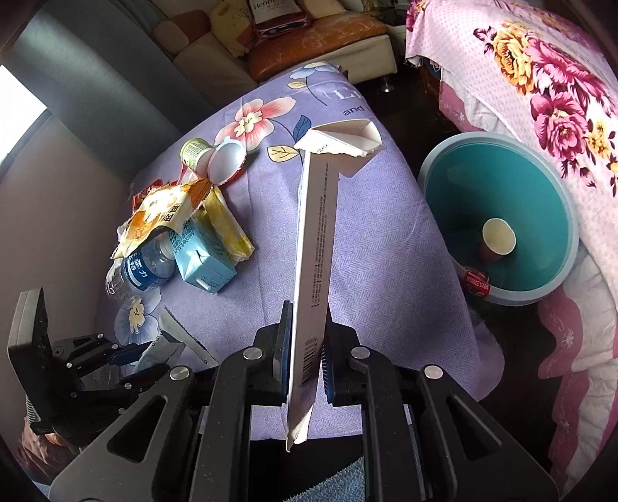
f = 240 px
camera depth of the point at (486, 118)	352 mm
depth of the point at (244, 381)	63 mm
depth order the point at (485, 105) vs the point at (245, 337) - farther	The point at (485, 105)
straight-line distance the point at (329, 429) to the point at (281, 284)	135 mm
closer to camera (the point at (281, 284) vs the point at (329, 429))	The point at (329, 429)
